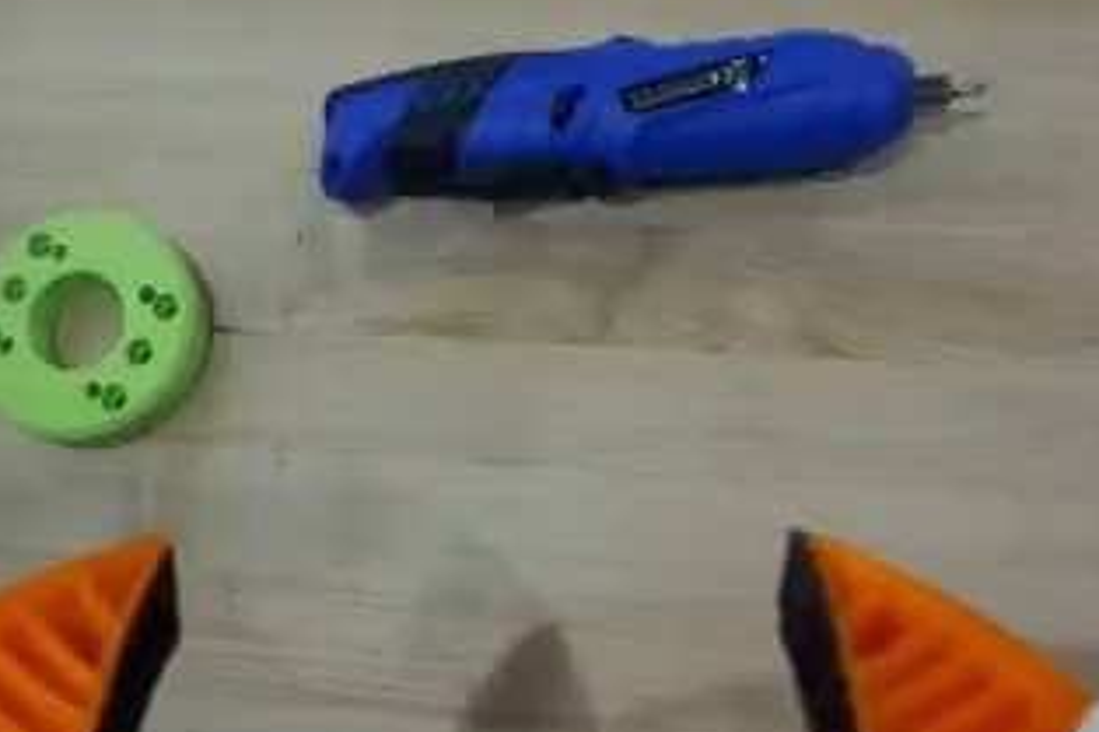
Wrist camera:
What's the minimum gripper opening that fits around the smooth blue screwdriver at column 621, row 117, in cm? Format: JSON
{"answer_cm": 5.0}

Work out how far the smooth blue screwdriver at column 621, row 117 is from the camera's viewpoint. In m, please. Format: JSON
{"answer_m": 0.432}

